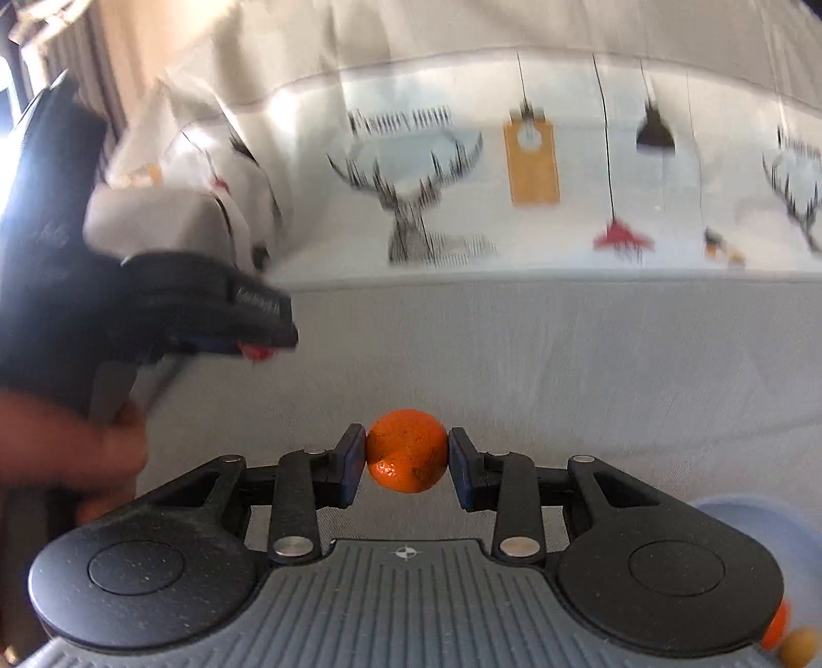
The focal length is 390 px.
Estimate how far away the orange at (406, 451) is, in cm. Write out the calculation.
Physical span: about 2.9 cm
Edges: (406, 409), (406, 493)
Span in pixels = 493 - 409 = 84 px
Distance from the camera = focal length * physical span / span in pixels = 390 * 2.9 / 84 = 13.5 cm
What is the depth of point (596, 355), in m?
0.270
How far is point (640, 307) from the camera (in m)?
0.300
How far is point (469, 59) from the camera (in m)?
0.360
